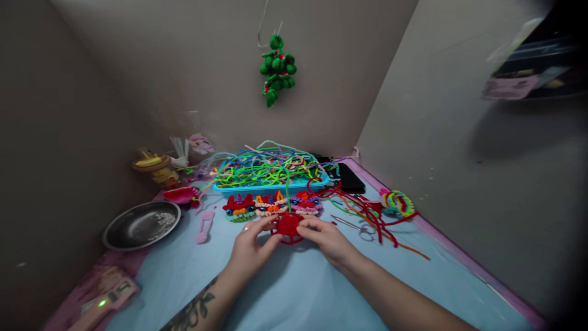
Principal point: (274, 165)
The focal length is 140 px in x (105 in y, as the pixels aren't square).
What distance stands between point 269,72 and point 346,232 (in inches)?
21.95

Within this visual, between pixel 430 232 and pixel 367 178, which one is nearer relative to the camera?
pixel 430 232

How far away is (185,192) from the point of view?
41.9 cm

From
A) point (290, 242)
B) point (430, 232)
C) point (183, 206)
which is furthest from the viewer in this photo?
point (183, 206)

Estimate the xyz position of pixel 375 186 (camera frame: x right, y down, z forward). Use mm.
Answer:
(347, 97, 498)

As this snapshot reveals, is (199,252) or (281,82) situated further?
(281,82)

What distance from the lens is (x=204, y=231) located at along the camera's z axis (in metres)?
0.366

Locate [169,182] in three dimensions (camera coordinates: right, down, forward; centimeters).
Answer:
(-33.6, 7.1, 45.8)

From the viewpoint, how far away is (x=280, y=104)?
54.2 cm

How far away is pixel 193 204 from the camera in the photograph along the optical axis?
440 millimetres

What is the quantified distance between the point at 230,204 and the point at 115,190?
44.8 cm

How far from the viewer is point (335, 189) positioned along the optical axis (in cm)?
47.0

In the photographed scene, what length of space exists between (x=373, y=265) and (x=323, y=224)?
101mm

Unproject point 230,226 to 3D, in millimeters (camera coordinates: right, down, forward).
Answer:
(-117, 210, 378)

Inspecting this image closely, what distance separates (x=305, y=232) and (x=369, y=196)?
30.9 centimetres

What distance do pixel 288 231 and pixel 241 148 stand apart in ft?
1.261

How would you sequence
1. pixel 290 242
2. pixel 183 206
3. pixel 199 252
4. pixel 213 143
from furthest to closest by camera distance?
pixel 213 143 → pixel 183 206 → pixel 199 252 → pixel 290 242

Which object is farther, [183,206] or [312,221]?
[183,206]

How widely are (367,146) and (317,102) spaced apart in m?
0.292

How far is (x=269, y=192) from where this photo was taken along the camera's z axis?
1.657 feet

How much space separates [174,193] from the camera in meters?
0.406

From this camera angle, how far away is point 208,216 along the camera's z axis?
15.99 inches

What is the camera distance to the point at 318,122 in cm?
58.1
